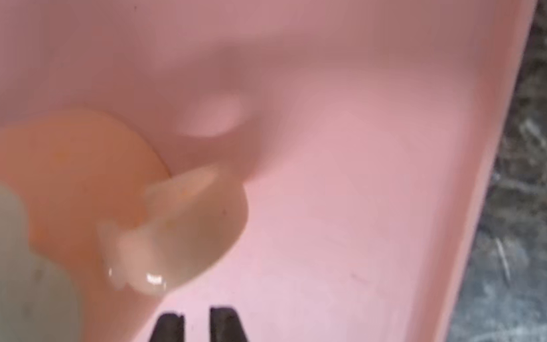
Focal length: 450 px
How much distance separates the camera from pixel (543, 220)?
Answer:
It's 14.9 centimeters away.
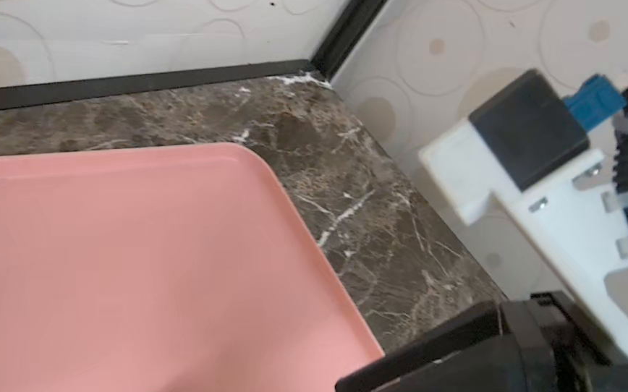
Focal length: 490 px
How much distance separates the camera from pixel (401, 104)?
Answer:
It's 64.7 centimeters away.
